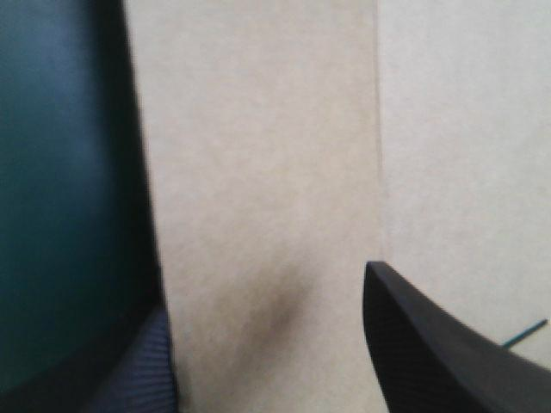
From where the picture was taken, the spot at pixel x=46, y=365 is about 12.6 cm away.
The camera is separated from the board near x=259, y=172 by 11.5 cm.
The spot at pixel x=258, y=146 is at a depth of 11.4 cm.
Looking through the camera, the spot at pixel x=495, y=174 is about 20.3 cm away.
